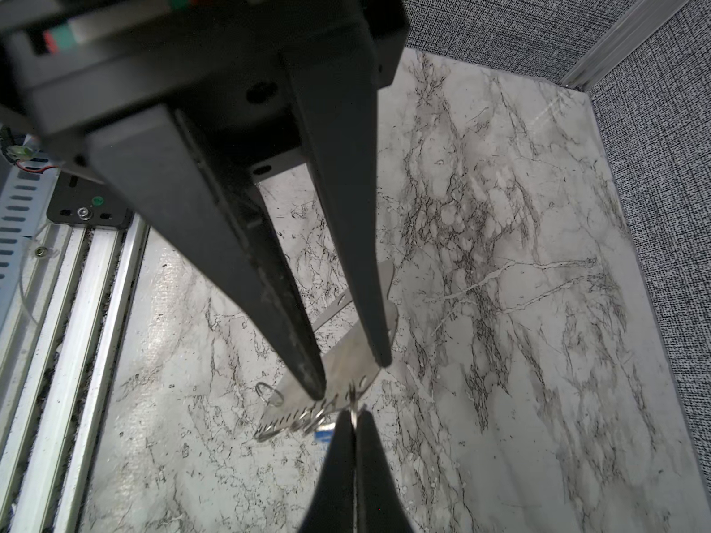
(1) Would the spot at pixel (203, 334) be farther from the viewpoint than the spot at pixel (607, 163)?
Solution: no
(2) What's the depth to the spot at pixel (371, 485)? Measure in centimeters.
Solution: 6.6cm
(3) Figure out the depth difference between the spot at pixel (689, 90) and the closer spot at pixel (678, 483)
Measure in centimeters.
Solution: 6.8cm
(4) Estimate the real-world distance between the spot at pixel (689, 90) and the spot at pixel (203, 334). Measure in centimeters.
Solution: 77.0cm
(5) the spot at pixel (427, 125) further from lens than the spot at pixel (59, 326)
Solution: yes
